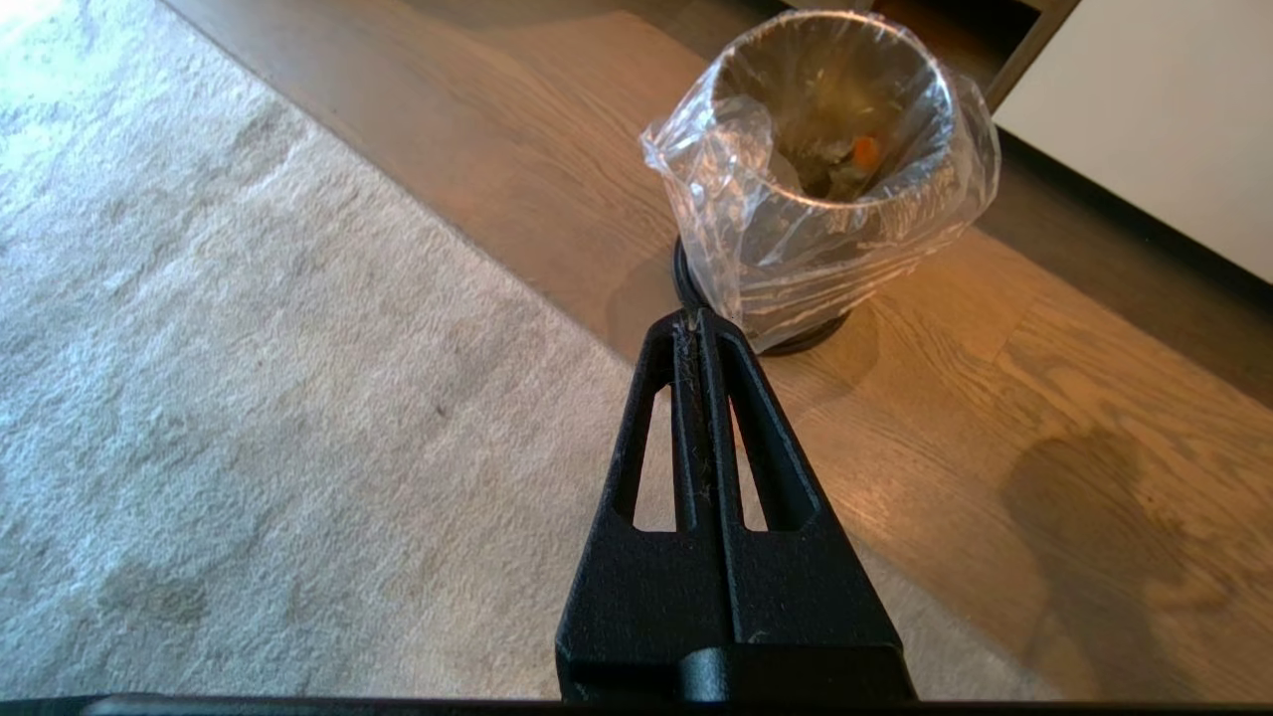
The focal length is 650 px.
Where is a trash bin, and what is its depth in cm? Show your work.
Location: (825, 259)
Endpoints: (687, 258), (943, 65)
Span in the image = √((943 − 687)² + (258 − 65)²) = 321 px
Physical span ≈ 26.9 cm
Depth = focal length × physical span ÷ span in the image = 650 × 26.9 ÷ 321 = 54.5 cm
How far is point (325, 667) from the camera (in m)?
0.683
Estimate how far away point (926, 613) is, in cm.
69.7
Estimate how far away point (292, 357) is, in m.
0.791
